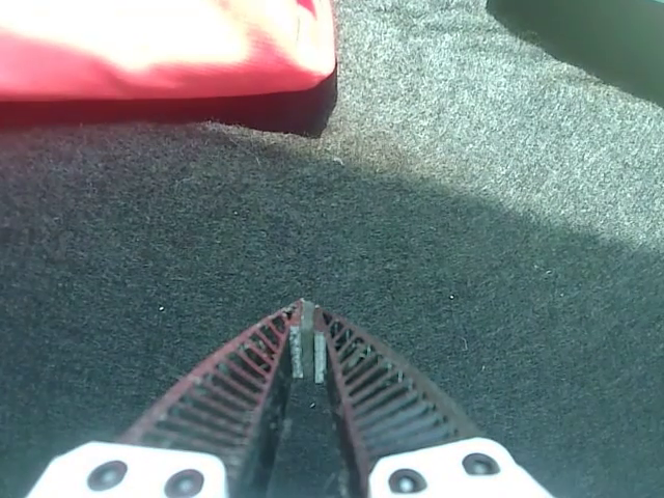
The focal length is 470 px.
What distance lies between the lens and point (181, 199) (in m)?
0.179

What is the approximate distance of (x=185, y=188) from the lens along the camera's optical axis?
179 millimetres

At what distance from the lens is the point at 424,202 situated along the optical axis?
0.187 m

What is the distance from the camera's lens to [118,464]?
7.3 cm

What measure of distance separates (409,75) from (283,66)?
0.048m

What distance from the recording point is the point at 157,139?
176 mm

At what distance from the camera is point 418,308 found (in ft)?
0.630

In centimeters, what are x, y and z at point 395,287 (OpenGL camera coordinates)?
(2.8, -1.8, -19.0)

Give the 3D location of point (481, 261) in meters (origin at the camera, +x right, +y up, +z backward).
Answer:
(0.063, -0.008, -0.191)

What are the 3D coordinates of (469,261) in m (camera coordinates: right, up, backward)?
(0.057, -0.008, -0.191)

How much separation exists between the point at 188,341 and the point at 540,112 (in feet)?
0.542

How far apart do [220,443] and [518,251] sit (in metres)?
0.149

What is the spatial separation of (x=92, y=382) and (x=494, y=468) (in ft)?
0.543

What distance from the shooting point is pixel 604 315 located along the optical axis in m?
0.197

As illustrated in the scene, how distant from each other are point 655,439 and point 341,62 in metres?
0.208

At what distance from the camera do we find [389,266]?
189mm

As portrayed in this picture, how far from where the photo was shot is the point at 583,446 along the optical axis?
0.668 ft

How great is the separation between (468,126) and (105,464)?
163 millimetres
